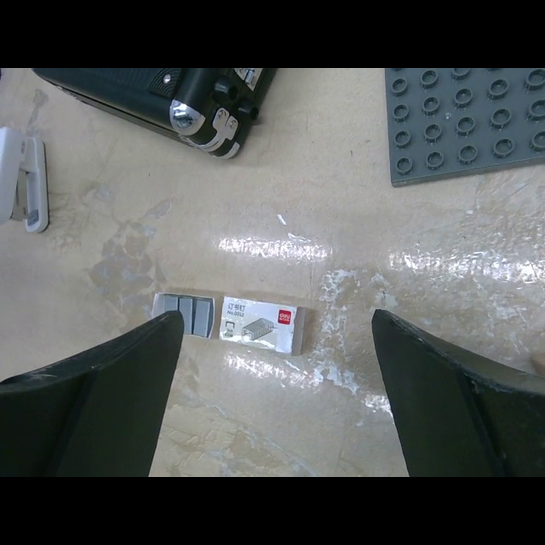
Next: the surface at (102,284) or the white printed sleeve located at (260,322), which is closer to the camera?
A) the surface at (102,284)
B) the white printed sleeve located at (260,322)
B
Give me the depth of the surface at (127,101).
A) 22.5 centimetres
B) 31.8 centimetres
A
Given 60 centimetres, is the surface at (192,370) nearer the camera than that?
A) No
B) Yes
B
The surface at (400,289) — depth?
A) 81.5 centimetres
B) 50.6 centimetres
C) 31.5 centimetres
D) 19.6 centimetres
D
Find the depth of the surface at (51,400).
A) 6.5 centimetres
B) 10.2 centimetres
A
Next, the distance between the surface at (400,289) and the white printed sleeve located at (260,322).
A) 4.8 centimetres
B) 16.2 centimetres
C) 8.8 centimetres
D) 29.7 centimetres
C
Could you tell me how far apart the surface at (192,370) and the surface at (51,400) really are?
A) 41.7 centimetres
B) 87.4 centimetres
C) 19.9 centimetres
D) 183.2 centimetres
C
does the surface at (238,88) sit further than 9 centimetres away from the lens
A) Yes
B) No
A
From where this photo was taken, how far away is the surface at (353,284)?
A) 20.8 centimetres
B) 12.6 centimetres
A
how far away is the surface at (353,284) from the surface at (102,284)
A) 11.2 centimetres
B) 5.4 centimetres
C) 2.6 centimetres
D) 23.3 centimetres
D
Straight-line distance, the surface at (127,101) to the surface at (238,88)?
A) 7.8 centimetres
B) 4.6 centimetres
A
